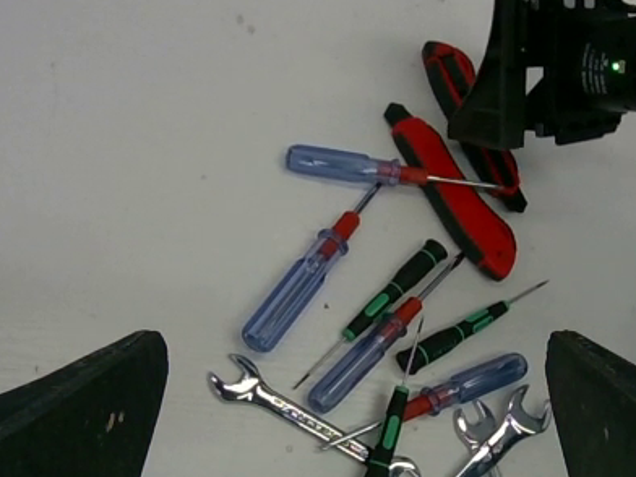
Prompt: Depth-wise, which is further back, pixel x=86, y=320 or pixel x=46, y=437?
Response: Pixel x=86, y=320.

Prompt: Depth-wise, which is further back, pixel x=125, y=451 or pixel x=614, y=305?
Response: Pixel x=614, y=305.

Prompt: Depth-wise, which is further back, pixel x=313, y=38 or pixel x=435, y=448?
Response: Pixel x=313, y=38.

Prompt: I'd like the distance from the camera to pixel x=156, y=286. Measure in mm.
Response: 405 millimeters.

Prompt: Estimate the distance that separates pixel x=435, y=448 and pixel x=156, y=286. Measure in mm.
Response: 209 millimeters.

